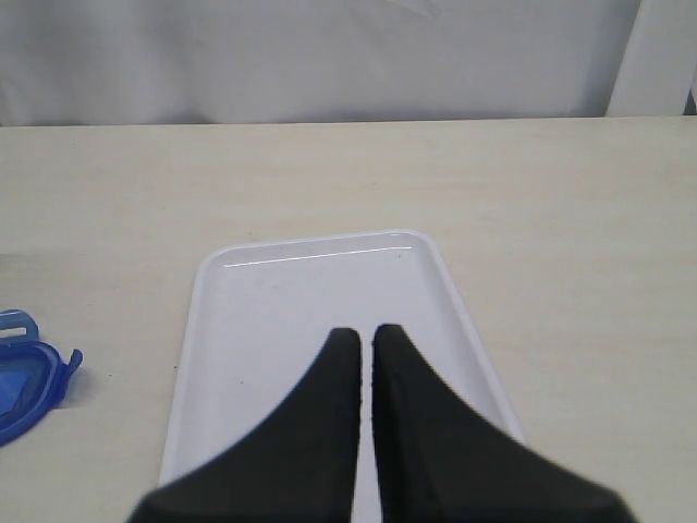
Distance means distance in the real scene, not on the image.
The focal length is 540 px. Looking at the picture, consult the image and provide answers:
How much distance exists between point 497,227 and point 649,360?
0.541ft

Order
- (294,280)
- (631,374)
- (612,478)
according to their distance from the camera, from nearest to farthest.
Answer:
1. (612,478)
2. (631,374)
3. (294,280)

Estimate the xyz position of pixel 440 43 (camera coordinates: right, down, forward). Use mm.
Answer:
(103, -218, 597)

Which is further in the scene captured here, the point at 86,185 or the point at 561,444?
the point at 86,185

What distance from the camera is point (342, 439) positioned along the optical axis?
7.1 centimetres

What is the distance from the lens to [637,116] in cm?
64.6

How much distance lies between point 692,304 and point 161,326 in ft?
1.246

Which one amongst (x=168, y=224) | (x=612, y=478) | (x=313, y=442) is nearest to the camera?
(x=313, y=442)

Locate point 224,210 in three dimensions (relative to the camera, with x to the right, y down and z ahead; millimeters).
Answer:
(-115, -27, 503)

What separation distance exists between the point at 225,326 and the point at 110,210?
0.207 metres

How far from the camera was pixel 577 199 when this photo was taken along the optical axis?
0.506m

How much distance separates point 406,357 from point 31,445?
30.0cm

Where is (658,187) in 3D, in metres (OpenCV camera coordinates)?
(0.298, -0.050, 0.520)

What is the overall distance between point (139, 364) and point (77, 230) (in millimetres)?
188

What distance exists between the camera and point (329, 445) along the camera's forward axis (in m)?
0.069

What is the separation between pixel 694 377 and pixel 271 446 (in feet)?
1.164

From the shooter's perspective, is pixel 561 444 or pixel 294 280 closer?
pixel 561 444

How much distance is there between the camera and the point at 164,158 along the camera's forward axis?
1.943ft

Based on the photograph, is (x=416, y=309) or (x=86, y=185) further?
(x=86, y=185)

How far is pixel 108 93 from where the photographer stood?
0.642 metres

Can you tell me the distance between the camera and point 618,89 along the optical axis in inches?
24.61

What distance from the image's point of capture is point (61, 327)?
0.384 meters

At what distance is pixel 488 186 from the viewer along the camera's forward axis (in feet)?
1.733
